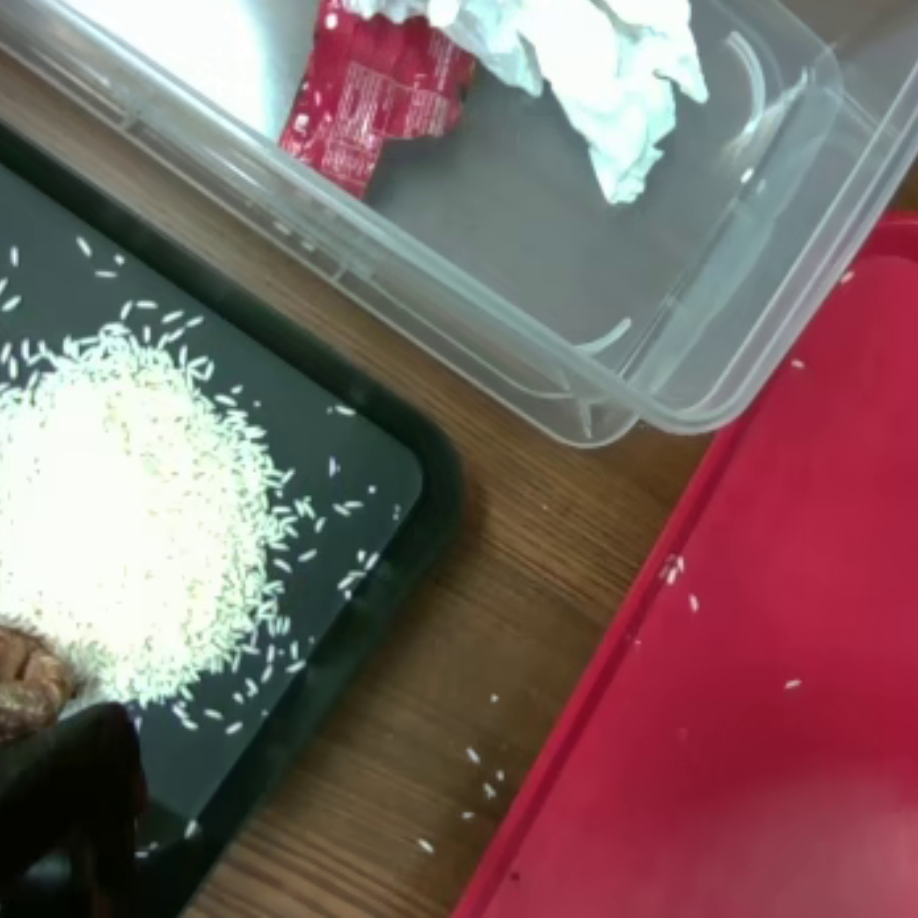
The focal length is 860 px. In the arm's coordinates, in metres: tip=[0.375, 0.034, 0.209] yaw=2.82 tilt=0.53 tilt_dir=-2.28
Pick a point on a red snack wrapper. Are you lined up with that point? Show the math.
Red snack wrapper: at (389, 72)
Going straight down, the gripper lands at: (432, 557)
Gap right in the picture ≈ -0.018 m
Gap up in the picture ≈ 0.164 m
Picture right, in the arm's axes = (cos(yaw), sin(yaw)) = (cos(2.82), sin(2.82)) = (-0.949, 0.316)
Picture up, in the arm's axes = (-sin(yaw), cos(yaw)) = (-0.316, -0.949)
Move = gap right × picture right + gap up × picture up = -0.018 × (-0.949, 0.316) + 0.164 × (-0.316, -0.949) = (-0.035, -0.161) m
Goal = tip + move = (0.375, 0.034) + (-0.035, -0.161) = (0.340, -0.127) m
Distance to move = √((-0.035)² + (-0.161)²) = 0.165 m
Lined up (within 0.02 m)? 0.165 ≥ 0.02, so no
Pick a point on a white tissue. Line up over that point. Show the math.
White tissue: at (581, 30)
Going straight down, the gripper lands at: (432, 557)
Gap right in the picture ≈ 0.046 m
Gap up in the picture ≈ 0.182 m
Picture right, in the arm's axes = (cos(yaw), sin(yaw)) = (cos(2.82), sin(2.82)) = (-0.949, 0.316)
Picture up, in the arm's axes = (-sin(yaw), cos(yaw)) = (-0.316, -0.949)
Move = gap right × picture right + gap up × picture up = 0.046 × (-0.949, 0.316) + 0.182 × (-0.316, -0.949) = (-0.101, -0.158) m
Goal = tip + move = (0.375, 0.034) + (-0.101, -0.158) = (0.274, -0.124) m
Distance to move = √((-0.101)² + (-0.158)²) = 0.188 m
Already lined up (within 0.02 m)? 0.188 ≥ 0.02, so no
